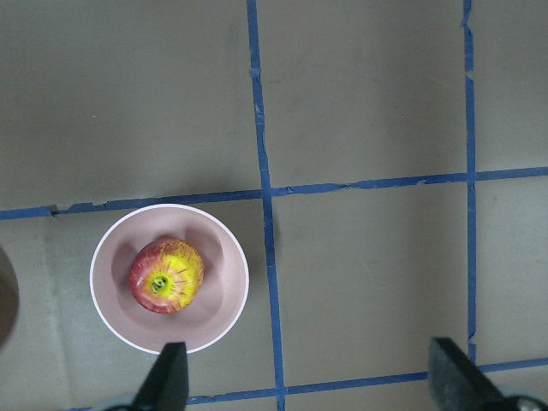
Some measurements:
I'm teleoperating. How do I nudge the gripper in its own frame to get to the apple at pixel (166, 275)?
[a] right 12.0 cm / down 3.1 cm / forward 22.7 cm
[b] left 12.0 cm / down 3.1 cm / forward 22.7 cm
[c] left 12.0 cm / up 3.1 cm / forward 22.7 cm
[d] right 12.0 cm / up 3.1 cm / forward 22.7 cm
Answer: [b] left 12.0 cm / down 3.1 cm / forward 22.7 cm
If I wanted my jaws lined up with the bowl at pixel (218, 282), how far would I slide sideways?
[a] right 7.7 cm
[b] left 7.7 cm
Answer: [b] left 7.7 cm
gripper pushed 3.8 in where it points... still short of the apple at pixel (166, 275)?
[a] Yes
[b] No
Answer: [a] Yes
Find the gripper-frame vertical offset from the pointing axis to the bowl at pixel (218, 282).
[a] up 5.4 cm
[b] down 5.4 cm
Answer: [b] down 5.4 cm
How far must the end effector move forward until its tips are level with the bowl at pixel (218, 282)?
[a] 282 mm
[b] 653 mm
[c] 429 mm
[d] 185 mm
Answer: [a] 282 mm
